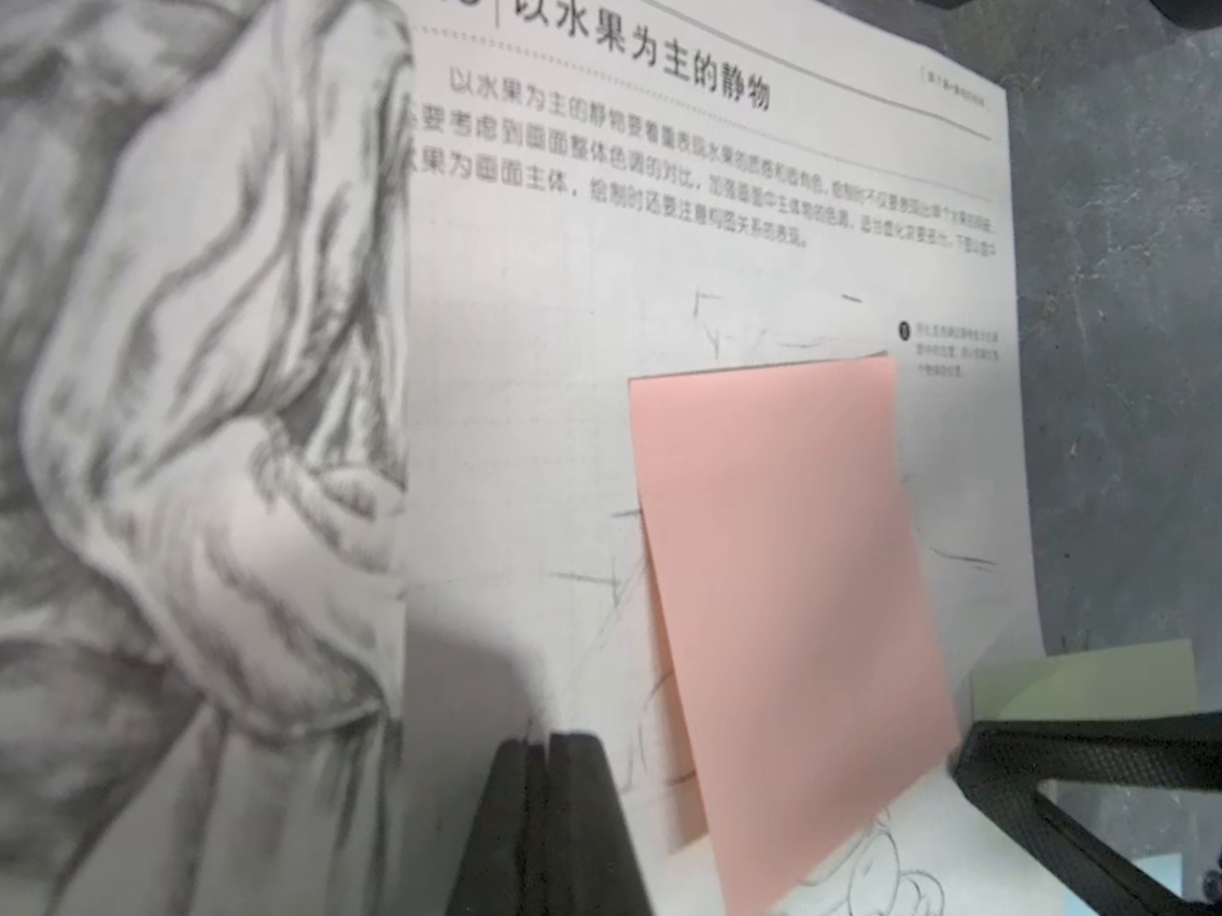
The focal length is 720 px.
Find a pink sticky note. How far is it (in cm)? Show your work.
Pixel: (769, 482)
Edges: (756, 369), (839, 844)
Apparent size = √((839 − 756)² + (844 − 369)²) = 482 px
Actual size ≈ 8.5 cm
Depth = focal length × actual size / apparent size = 720 × 8.5 / 482 = 12.7 cm
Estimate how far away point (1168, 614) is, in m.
0.25
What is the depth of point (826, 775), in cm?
13.4
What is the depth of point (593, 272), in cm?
11.2
